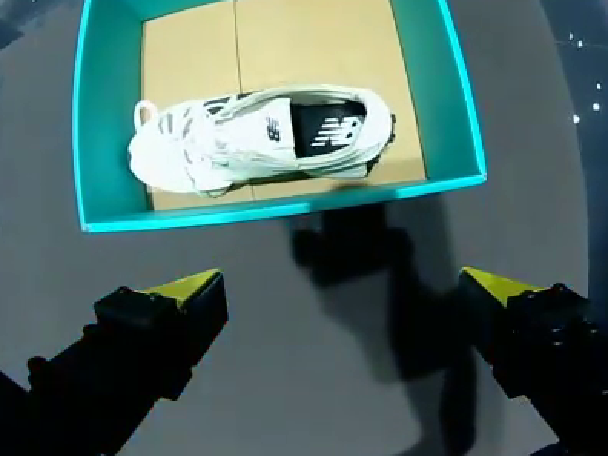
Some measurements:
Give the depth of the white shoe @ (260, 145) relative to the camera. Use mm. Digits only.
273

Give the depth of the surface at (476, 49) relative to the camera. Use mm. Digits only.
352

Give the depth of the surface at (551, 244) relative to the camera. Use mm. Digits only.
381

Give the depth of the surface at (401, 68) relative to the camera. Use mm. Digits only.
354

